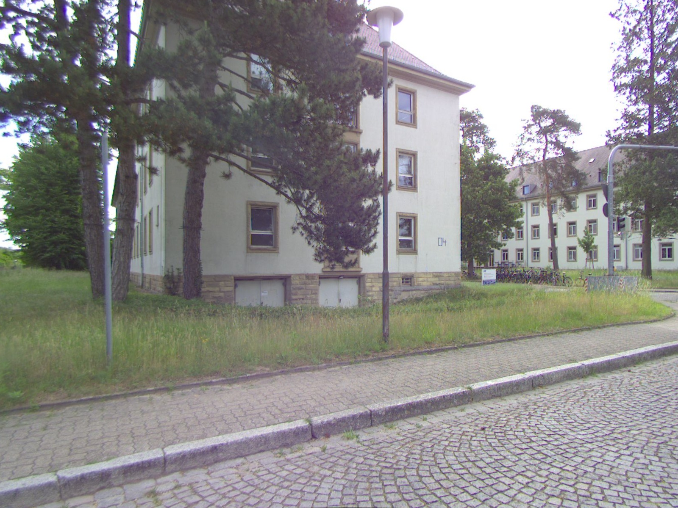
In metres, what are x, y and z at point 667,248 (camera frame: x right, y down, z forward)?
(39.72, -0.67, 49.10)

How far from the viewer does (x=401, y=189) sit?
76.6 ft

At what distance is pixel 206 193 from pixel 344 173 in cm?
1001

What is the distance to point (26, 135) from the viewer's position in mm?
9180

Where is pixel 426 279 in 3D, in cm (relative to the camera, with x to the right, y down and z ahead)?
(515, 141, 2417)

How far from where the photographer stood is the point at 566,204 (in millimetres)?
52307

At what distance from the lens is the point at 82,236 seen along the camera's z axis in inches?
534

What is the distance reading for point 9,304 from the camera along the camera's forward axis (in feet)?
38.7

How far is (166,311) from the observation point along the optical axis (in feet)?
31.6

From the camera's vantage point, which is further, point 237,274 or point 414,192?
point 414,192

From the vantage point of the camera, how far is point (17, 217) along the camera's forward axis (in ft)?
141

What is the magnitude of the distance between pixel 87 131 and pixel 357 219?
29.1 feet

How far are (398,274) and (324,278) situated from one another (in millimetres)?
4487

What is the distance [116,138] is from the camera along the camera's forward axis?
8251mm

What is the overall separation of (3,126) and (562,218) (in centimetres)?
6573

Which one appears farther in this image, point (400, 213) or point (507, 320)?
point (400, 213)

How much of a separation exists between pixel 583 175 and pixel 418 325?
6362 centimetres

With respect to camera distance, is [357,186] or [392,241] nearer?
[357,186]

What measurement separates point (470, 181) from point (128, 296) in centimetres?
3252

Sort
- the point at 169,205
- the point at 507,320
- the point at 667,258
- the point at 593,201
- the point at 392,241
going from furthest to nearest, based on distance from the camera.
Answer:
the point at 593,201 > the point at 667,258 > the point at 392,241 > the point at 169,205 > the point at 507,320

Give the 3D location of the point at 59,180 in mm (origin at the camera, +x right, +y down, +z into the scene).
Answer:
(-28117, -7092, 42995)

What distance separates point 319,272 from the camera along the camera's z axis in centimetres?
2111

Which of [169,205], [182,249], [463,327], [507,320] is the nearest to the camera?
[463,327]
